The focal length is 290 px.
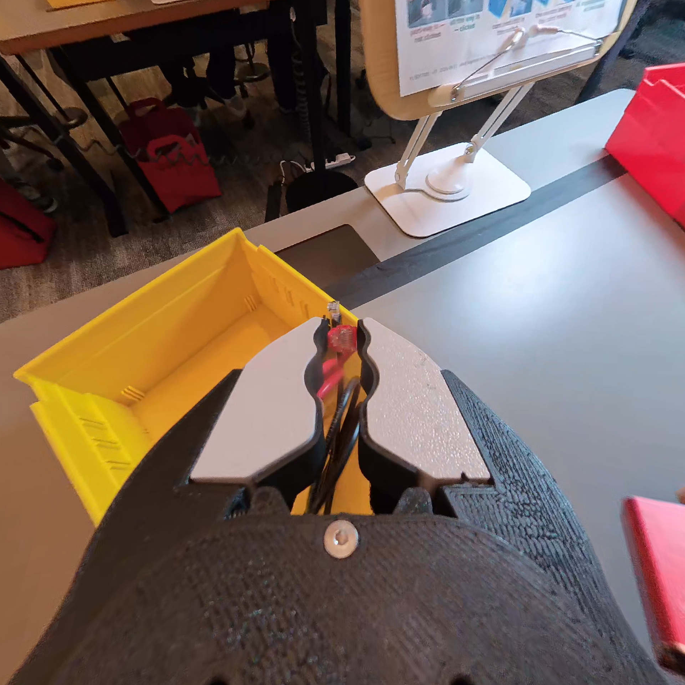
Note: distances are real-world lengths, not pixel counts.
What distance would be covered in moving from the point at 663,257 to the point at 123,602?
1.957 ft

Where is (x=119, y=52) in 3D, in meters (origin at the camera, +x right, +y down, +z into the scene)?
(-0.750, -0.981, 0.969)

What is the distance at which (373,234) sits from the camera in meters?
0.419

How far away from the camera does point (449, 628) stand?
0.134ft

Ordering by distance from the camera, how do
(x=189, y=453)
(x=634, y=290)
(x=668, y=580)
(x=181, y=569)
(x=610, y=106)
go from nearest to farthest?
(x=181, y=569), (x=189, y=453), (x=668, y=580), (x=634, y=290), (x=610, y=106)

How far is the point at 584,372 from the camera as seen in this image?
1.035 feet

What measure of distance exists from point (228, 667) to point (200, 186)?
1.802 meters

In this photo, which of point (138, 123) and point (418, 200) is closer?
point (418, 200)

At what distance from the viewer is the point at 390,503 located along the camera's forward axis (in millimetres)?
252

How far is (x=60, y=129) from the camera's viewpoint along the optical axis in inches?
49.35

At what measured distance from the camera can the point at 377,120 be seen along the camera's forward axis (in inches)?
72.99

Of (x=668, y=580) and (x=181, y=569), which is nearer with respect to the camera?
(x=181, y=569)

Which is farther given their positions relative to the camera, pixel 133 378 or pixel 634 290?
pixel 634 290

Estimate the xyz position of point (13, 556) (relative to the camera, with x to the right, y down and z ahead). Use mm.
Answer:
(-286, 186, 252)

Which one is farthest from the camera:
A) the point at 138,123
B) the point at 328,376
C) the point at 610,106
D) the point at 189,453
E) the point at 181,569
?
the point at 138,123

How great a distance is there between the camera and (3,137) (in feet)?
5.399

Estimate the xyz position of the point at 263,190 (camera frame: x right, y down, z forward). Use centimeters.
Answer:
(-43.2, -83.3, 157.2)

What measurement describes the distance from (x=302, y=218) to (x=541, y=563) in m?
0.461

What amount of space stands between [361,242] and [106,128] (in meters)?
1.608

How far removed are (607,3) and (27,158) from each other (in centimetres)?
275.2

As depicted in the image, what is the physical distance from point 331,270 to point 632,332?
1.209 feet

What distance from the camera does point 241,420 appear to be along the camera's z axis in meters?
0.077

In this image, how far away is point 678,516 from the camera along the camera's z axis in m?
0.140
